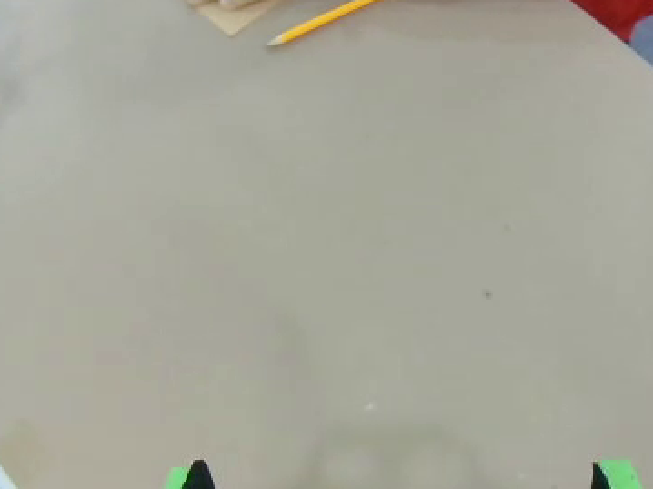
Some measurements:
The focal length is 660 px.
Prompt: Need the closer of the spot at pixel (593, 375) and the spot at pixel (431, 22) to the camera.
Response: the spot at pixel (593, 375)

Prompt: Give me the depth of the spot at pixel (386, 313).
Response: 44.9 cm

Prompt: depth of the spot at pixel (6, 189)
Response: 50.5 cm

